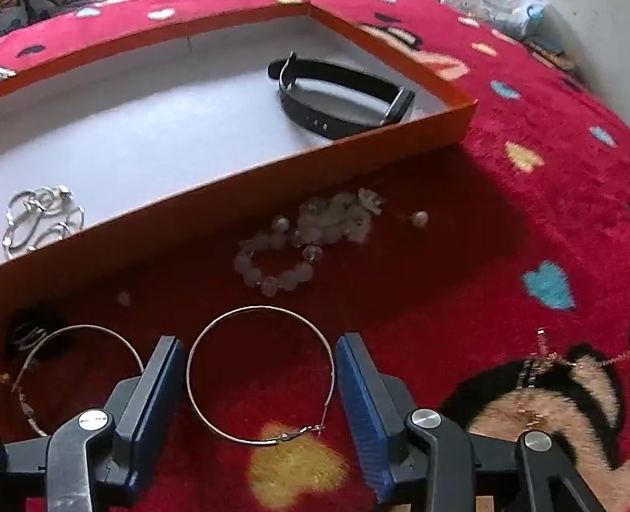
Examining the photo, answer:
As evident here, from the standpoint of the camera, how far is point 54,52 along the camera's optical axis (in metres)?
0.274

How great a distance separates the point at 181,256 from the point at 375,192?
99mm

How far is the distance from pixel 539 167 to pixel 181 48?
277 mm

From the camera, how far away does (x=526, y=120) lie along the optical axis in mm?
276

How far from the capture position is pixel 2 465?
5.4cm

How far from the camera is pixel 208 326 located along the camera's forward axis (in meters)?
0.140

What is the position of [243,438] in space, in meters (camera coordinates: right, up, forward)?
(-0.022, -0.060, 0.117)

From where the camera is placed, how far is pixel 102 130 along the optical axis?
0.668 ft

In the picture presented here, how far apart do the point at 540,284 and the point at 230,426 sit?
0.155 meters

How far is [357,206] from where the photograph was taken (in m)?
0.186

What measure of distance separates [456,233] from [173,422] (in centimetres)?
15.0

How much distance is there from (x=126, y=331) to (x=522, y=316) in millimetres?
167

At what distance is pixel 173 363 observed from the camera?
10.3cm

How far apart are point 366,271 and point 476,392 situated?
0.068m

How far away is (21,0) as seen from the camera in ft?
3.142

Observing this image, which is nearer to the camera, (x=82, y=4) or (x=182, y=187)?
(x=182, y=187)

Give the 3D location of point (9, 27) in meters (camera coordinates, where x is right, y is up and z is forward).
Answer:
(-1.136, 0.880, 0.970)

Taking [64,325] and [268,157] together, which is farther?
[268,157]

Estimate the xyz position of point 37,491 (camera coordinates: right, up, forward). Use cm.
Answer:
(-5.7, -5.2, 5.7)

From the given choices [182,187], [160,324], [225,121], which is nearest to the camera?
[160,324]

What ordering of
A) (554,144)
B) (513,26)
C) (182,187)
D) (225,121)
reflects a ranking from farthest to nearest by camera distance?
(513,26)
(554,144)
(225,121)
(182,187)

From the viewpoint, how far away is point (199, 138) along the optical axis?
0.204m

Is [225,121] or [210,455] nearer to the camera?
[210,455]
